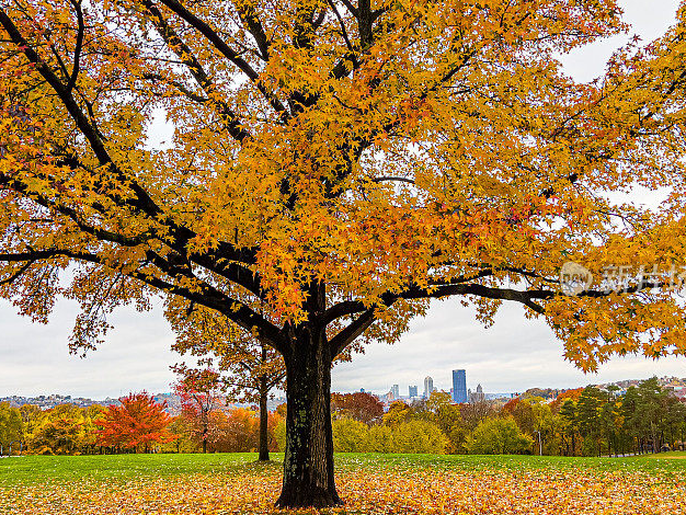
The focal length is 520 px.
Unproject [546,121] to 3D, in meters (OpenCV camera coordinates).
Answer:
(3.52, -2.35, 9.01)

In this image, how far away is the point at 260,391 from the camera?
22410 mm

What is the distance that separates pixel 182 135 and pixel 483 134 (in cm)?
605

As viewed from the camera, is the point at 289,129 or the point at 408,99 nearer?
the point at 408,99

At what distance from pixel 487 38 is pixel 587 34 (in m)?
3.28

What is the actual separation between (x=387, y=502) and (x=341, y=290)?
16.3 ft

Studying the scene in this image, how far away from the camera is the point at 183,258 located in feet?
31.2

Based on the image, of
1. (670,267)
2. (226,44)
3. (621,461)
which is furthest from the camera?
(621,461)

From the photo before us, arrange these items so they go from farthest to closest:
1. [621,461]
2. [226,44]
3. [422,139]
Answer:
1. [621,461]
2. [226,44]
3. [422,139]

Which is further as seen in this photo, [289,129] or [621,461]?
[621,461]

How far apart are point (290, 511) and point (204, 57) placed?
961 cm

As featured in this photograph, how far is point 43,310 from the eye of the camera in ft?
42.3

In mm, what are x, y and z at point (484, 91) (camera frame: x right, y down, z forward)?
(2656, -3092, 9794)

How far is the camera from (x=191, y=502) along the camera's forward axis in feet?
41.7

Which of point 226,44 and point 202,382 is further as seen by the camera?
point 202,382

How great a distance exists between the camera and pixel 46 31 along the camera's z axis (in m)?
7.67

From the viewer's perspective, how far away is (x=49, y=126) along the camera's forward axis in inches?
356

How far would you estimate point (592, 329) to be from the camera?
6.96 m

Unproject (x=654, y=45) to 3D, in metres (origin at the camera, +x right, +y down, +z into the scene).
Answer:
(5.19, -3.53, 8.65)

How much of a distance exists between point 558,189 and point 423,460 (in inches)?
643

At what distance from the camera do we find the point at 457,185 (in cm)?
872

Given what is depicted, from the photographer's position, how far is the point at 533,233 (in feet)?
22.5

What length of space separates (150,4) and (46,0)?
8.41ft
